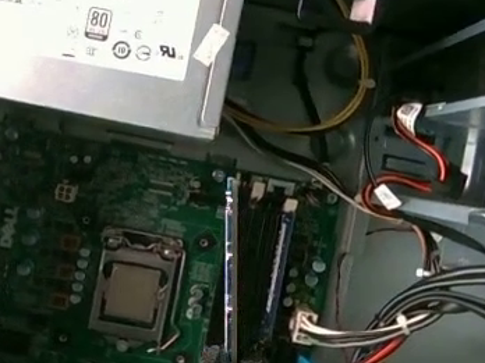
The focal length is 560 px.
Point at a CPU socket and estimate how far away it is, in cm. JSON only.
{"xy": [140, 266], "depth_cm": 34.0}
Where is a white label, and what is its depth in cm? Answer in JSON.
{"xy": [112, 10], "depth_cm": 20.6}
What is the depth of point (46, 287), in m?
0.343
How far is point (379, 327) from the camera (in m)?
0.300
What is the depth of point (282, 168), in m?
0.353
